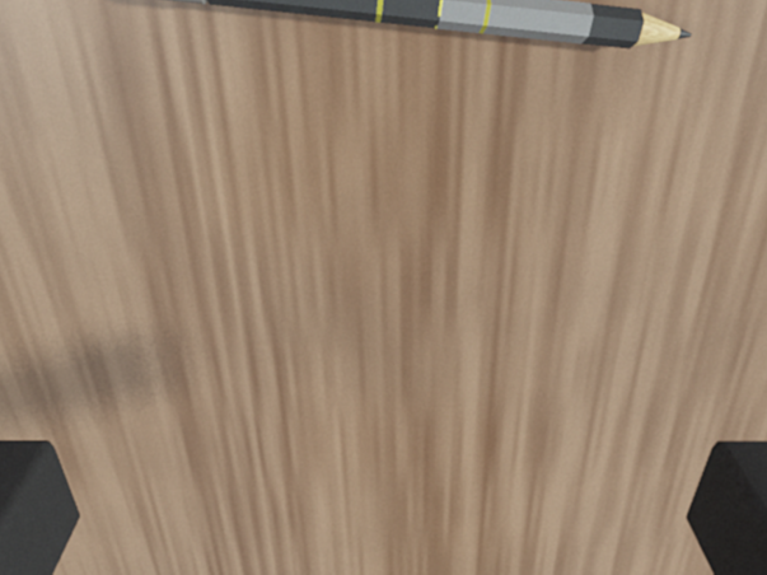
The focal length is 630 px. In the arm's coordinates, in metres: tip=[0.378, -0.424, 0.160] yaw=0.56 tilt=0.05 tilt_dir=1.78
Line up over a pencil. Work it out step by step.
Pencil: pixel (408, 4)
Spot straight below the gripper: (374, 269)
Error right in the image ~ 0.007 m
Error up in the image ~ 0.070 m
Image right, in the arm's axes = (cos(yaw), sin(yaw)) = (cos(0.56), sin(0.56)) = (0.847, 0.531)
Image up, in the arm's axes = (-sin(yaw), cos(yaw)) = (-0.531, 0.847)
Move = error right * image right + error up * image up = 0.007 * (0.847, 0.531) + 0.070 * (-0.531, 0.847) = (-0.031, 0.063) m
Target = tip + move = (0.378, -0.424) + (-0.031, 0.063) = (0.347, -0.361) m
Length of the move = sqrt((-0.031)**2 + 0.063**2) = 0.070 m
Lined up already (within 0.02 m)? 0.070 >= 0.02, so no
